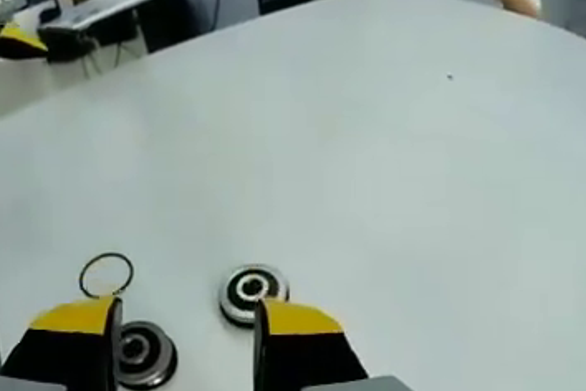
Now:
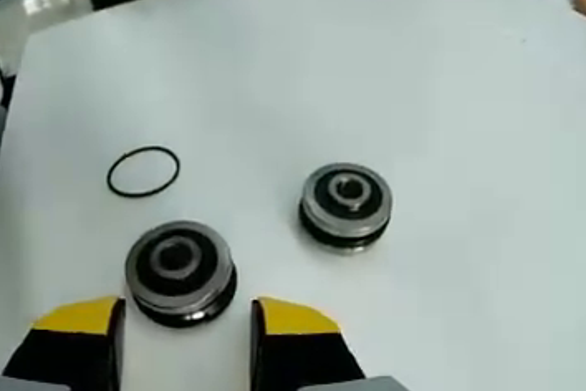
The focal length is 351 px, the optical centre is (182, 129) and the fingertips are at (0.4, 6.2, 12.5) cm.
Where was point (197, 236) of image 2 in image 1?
[147, 332]
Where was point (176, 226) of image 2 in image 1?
[133, 325]
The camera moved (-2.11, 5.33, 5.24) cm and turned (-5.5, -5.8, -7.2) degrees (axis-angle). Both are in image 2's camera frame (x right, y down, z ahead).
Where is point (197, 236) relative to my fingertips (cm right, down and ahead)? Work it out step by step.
Same point in image 1: (147, 332)
Lens distortion: too large to triangulate
Depth by eye ≈ 13.4 cm
Right of the camera = (x - centre x) * depth / focal length = (197 - 182) * 13.4 / 351 = 0.6 cm
Down from the camera = (y - centre y) * depth / focal length = (236 - 129) * 13.4 / 351 = 4.1 cm
From the fingertips = (right, down, depth) - fingertips = (0.6, 4.1, 13.4) - (0.4, 6.2, 12.5) = (0.2, -2.1, 0.9) cm
Between the fingers? no
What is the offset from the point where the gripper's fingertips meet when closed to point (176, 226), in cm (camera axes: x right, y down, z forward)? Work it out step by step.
Same point in image 1: (133, 325)
Lens distortion: too large to triangulate
Depth by eye ≈ 14.0 cm
Right of the camera = (x - centre x) * depth / focal length = (176 - 182) * 14.0 / 351 = -0.2 cm
Down from the camera = (y - centre y) * depth / focal length = (226 - 129) * 14.0 / 351 = 3.9 cm
From the fingertips = (right, down, depth) - fingertips = (-0.2, 3.9, 14.0) - (0.4, 6.2, 12.5) = (-0.6, -2.3, 1.5) cm
Between the fingers? no
